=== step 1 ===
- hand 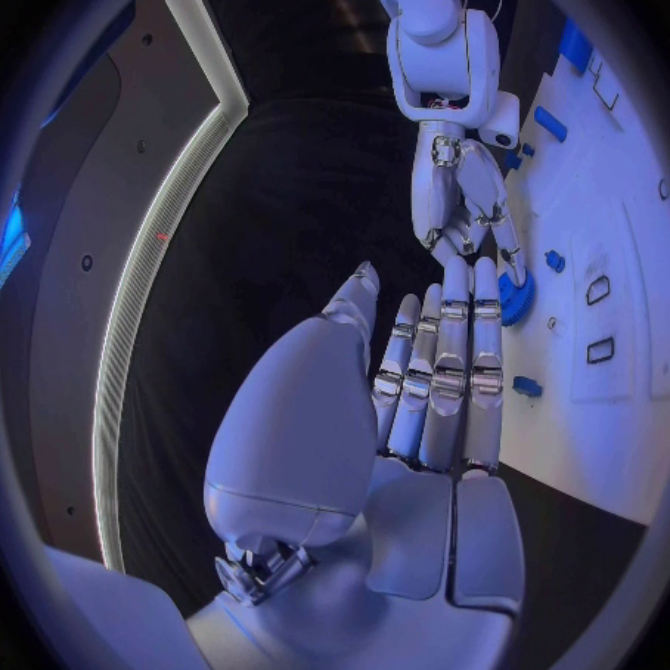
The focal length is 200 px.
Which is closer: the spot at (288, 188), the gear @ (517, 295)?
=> The gear @ (517, 295).
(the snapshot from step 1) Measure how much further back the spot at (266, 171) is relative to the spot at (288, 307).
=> About 18.1 cm.
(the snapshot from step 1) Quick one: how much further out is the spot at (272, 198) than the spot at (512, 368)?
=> About 58.4 cm.
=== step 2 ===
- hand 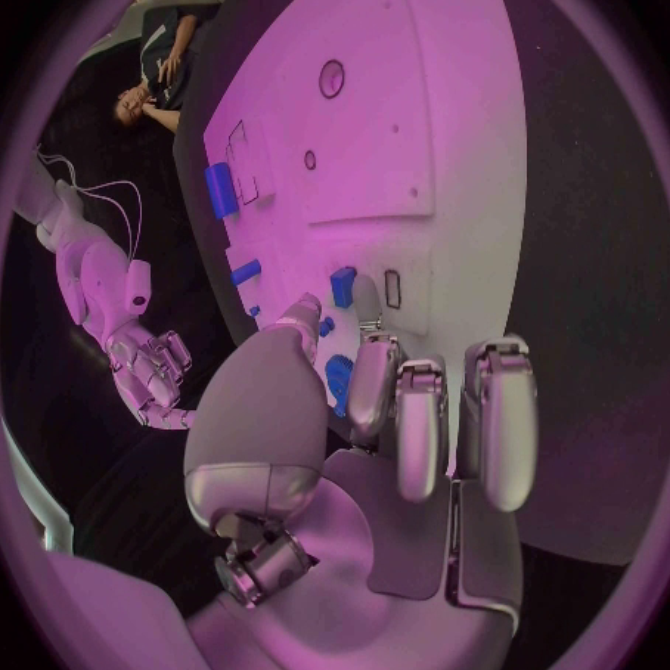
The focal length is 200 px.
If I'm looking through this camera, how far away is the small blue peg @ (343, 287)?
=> About 14.8 cm.
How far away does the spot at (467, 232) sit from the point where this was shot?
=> About 9.5 cm.
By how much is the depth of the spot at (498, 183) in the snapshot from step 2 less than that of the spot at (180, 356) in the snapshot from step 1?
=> 67.4 cm.
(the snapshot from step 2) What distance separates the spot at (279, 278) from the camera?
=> About 24.0 cm.
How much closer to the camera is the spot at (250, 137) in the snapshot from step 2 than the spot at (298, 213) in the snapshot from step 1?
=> 54.7 cm.
